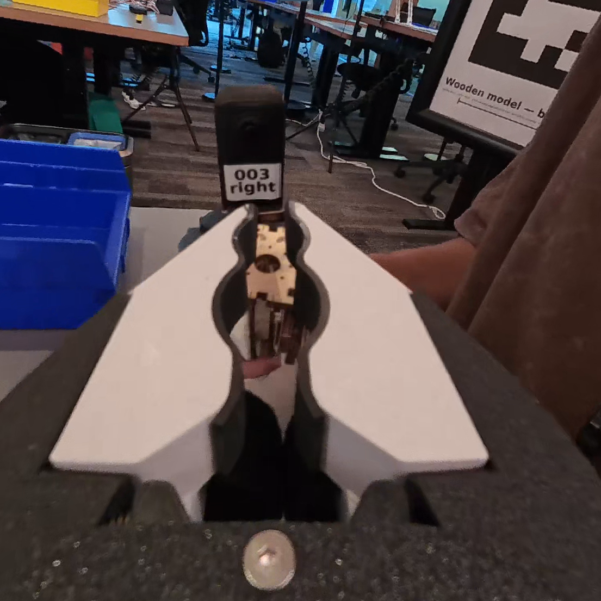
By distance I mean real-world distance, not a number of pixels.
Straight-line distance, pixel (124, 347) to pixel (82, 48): 169.9 cm.
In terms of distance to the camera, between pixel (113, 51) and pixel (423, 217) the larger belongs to pixel (423, 217).
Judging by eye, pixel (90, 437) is 6.8 cm from the camera.
